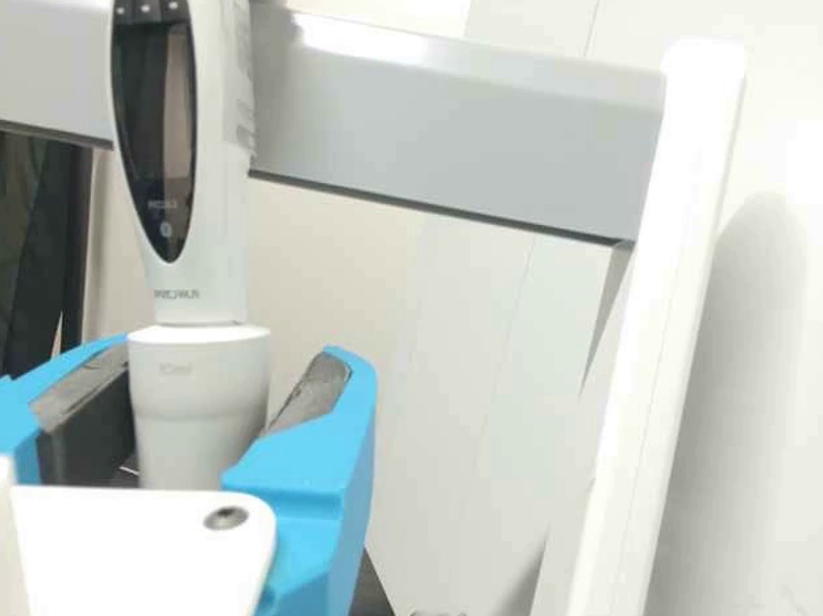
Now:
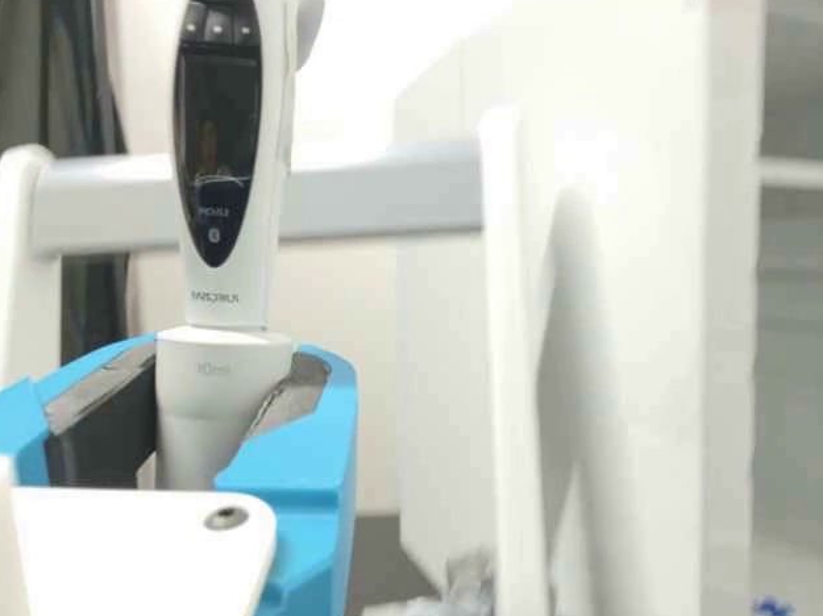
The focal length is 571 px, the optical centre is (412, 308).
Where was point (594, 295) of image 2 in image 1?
[769, 387]
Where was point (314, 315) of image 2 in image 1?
[306, 217]
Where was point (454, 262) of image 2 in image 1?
[517, 237]
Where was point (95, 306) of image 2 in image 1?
[56, 147]
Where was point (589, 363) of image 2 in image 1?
[720, 482]
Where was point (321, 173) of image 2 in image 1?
[373, 73]
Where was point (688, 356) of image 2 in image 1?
out of view
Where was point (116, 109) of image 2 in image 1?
out of view
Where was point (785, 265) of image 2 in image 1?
out of view
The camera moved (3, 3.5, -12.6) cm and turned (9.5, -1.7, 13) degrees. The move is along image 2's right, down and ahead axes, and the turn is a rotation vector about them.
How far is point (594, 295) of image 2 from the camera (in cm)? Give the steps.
In image 1: (769, 387)
Lens distortion: small
Corrected for the turn = (769, 387) rotated by (-9.5, 1.7, -13) degrees = (823, 399)
Parallax in x = 823 - 594 = 229 px
Pixels from centre = 823 - 412 = 411 px
Depth = (focal length * move right - pixels from centre * move ahead) / parallax = (571 * 3 - 411 * (-12.6)) / 229 = (1713 - (-5178.6)) / 229 = 6891.6 / 229 = 30.1 cm
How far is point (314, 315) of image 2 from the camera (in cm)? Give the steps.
In image 1: (306, 217)
Lens distortion: small
Corrected for the turn = (306, 217) rotated by (-9.5, 1.7, -13) degrees = (317, 336)
Parallax in y = 336 - 315 = 21 px
Pixels from centre = 336 - 308 = 28 px
Depth = (focal length * move down - pixels from centre * move ahead) / parallax = (571 * 3.5 - 28 * (-12.6)) / 21 = (1998.5 - (-352.8)) / 21 = 2351.3 / 21 = 112.0 cm
